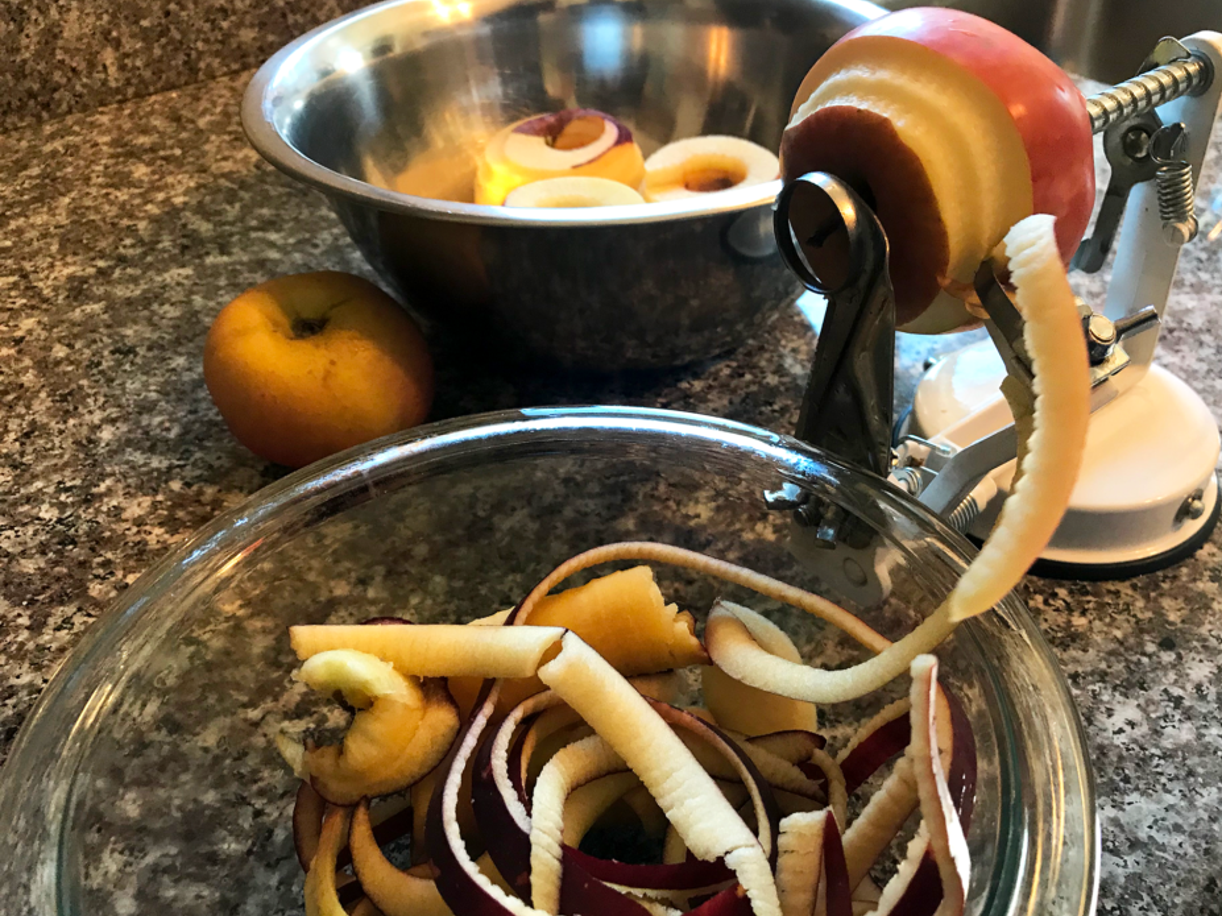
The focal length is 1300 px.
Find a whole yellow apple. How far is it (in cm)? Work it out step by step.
Position in the image: (317, 367)
Opposite edges: (206, 369), (430, 364)
Span in pixels = sqrt((430 - 206)^2 + (369 - 364)^2) = 224 px
Real span ≈ 6.9 cm
Distance = focal length * real span / span in pixels = 1300 * 6.9 / 224 = 40.0 cm
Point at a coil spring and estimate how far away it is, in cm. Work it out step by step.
Position in the image: (1177, 195)
Opposite edges: (1171, 158), (1185, 240)
Span in pixels = sqrt((1185 - 1171)^2 + (240 - 158)^2) = 83 px
Real span ≈ 2.3 cm
Distance = focal length * real span / span in pixels = 1300 * 2.3 / 83 = 36.0 cm
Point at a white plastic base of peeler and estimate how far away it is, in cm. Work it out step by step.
Position in the image: (1117, 472)
Opposite edges: (916, 390), (1217, 518)
Span in pixels = sqrt((1217 - 916)^2 + (518 - 390)^2) = 327 px
Real span ≈ 9.8 cm
Distance = focal length * real span / span in pixels = 1300 * 9.8 / 327 = 39.0 cm
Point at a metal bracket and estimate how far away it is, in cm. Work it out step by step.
Position in the image: (849, 316)
Opposite edges: (823, 174), (865, 468)
Span in pixels = sqrt((865 - 823)^2 + (468 - 174)^2) = 297 px
Real span ≈ 6.9 cm
Distance = focal length * real span / span in pixels = 1300 * 6.9 / 297 = 30.2 cm
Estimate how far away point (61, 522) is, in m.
0.408
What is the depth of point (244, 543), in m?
0.344
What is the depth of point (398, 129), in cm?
50.1
